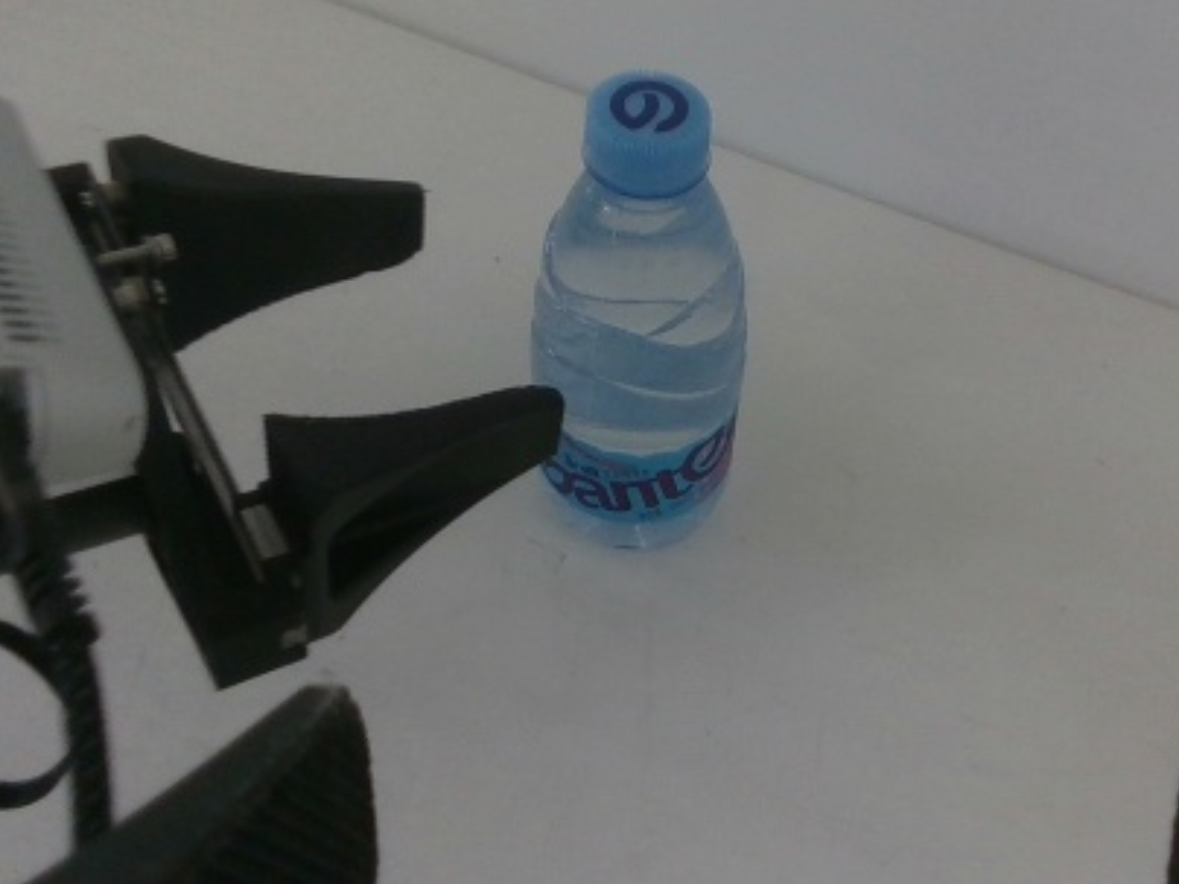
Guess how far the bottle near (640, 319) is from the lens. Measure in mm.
362 mm

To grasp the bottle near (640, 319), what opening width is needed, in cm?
6.0 cm

